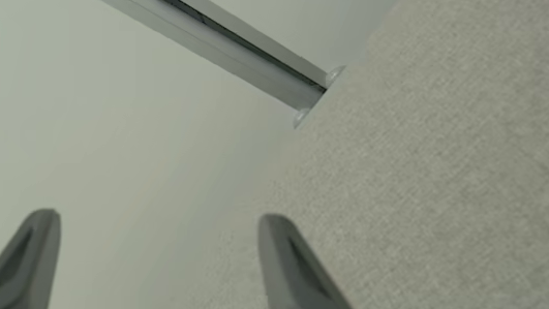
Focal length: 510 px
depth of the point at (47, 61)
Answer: Maybe 63.5 cm.
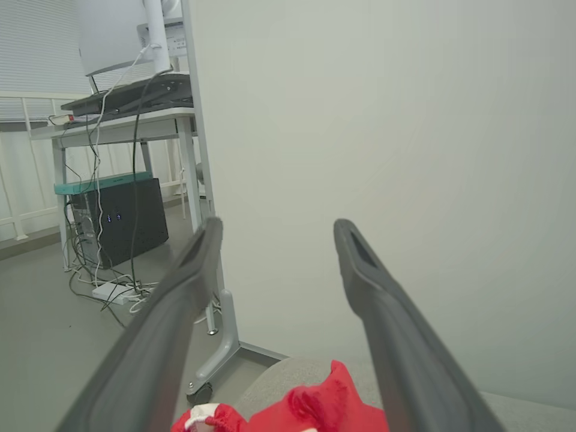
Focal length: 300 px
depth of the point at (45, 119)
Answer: Maybe 202.1 cm.
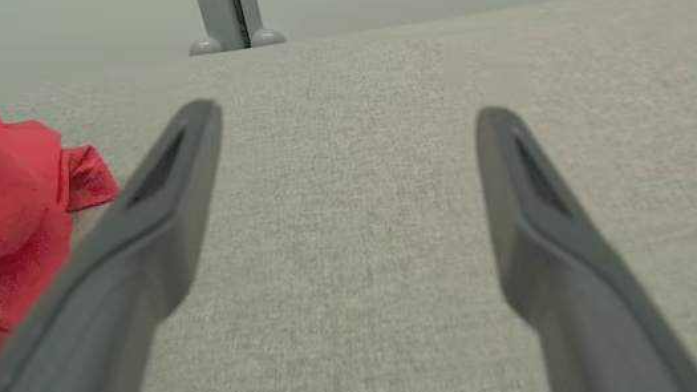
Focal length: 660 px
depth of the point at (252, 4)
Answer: Maybe 67.5 cm.
